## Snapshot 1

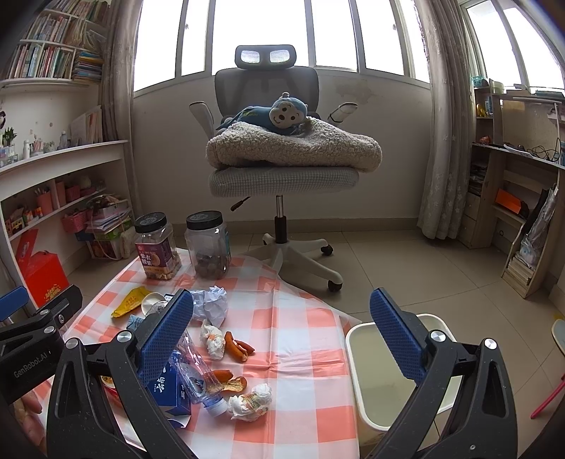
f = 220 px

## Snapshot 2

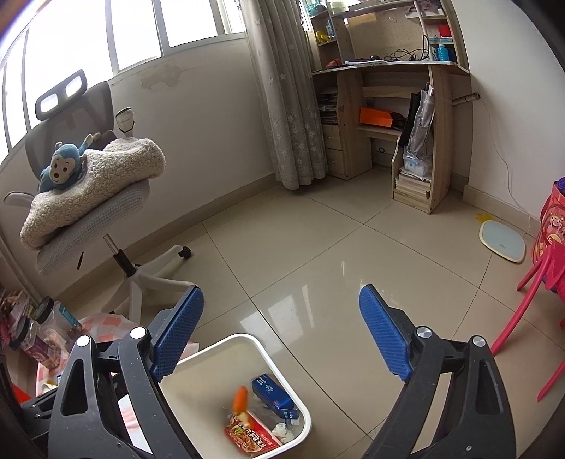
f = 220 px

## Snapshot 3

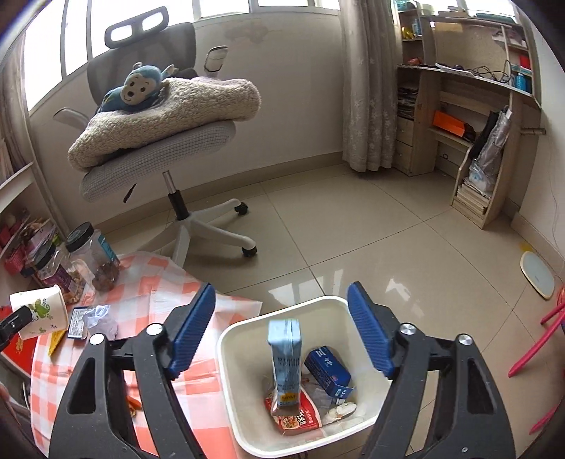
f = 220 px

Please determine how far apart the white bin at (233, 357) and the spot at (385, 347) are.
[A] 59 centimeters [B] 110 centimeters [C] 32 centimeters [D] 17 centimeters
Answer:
[C]
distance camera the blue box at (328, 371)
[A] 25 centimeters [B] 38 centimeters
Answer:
[B]
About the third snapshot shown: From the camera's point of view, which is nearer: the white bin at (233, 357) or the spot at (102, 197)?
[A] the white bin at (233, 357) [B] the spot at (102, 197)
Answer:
[A]
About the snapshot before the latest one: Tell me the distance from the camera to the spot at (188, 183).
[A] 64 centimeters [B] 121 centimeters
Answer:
[B]
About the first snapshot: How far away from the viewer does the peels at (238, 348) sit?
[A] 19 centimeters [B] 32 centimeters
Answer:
[B]
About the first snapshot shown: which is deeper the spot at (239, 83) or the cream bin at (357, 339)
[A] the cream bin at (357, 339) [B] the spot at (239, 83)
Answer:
[B]
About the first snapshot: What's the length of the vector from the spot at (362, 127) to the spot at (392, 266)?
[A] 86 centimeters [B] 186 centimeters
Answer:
[A]
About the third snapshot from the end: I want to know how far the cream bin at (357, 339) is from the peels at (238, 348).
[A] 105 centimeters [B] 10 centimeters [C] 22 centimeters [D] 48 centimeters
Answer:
[C]
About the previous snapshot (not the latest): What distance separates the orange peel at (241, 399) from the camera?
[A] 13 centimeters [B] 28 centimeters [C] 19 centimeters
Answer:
[B]
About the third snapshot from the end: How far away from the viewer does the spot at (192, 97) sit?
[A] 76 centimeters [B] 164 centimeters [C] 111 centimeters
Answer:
[C]
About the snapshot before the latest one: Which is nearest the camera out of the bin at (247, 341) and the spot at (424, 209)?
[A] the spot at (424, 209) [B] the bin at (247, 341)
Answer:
[B]
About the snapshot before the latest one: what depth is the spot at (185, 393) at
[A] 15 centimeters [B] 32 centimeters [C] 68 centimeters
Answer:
[B]
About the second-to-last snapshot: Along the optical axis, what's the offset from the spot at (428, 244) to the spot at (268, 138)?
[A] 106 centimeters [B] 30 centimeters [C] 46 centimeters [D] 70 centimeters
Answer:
[C]
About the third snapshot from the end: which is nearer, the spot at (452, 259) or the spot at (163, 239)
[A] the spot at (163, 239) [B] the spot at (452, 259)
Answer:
[A]
